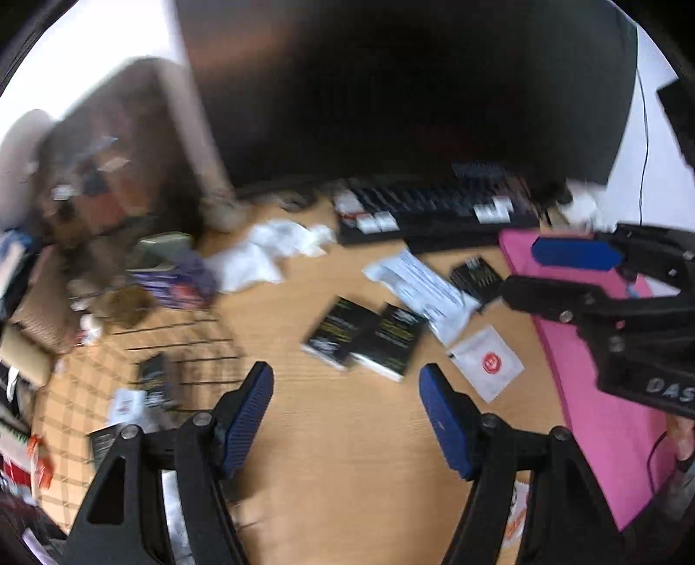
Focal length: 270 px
Between the purple box at [174, 283] and the red logo at [487, 363], the one more in the foreground is the red logo.
The camera's distance to the dark monitor at [413, 87] comes out to 0.172 m.
The camera sees the black keyboard at [435, 209] at a depth of 0.314 m.
Along the camera's viewing axis, the wooden desk at [348, 456] is 0.183 m out.
The distance from the camera to the long white packet at [424, 294] is 0.245 m.
Of the two, the spot at [408, 341] and the spot at [152, 330], the farther is the spot at [152, 330].
